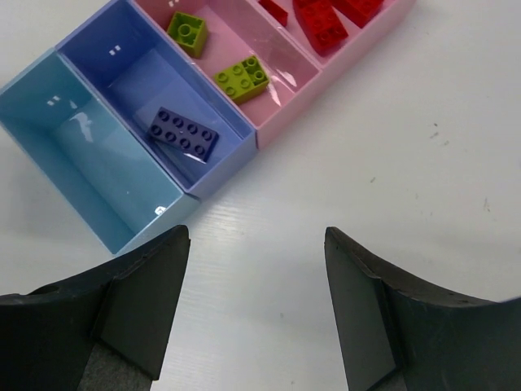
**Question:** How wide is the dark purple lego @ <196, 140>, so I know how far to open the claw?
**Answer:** 1.2 inches.

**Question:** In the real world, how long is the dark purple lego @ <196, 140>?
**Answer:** 2.6 inches.

